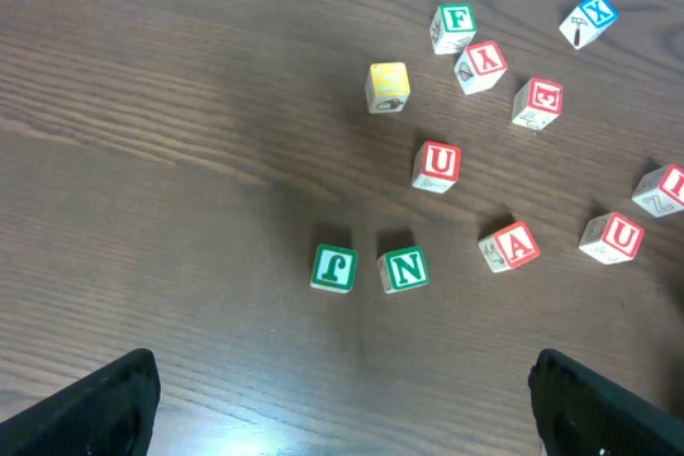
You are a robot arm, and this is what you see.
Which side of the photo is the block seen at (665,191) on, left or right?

right

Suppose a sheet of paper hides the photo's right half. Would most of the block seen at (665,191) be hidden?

yes

